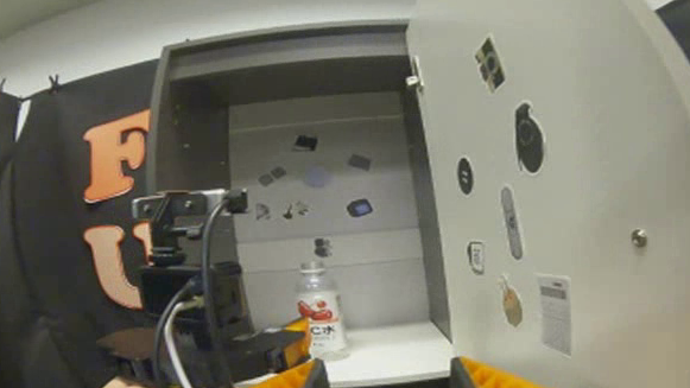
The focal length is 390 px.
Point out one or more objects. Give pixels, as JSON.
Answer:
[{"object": "white door", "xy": [571, 198]}, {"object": "bottle", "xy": [320, 313]}]

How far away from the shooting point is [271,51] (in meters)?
0.559

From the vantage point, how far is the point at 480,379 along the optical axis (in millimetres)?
122

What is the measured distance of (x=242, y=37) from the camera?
21.34 inches

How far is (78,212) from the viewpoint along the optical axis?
970mm

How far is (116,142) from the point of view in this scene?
0.962m

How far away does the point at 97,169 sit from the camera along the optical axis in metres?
0.957

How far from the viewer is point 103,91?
3.284 ft
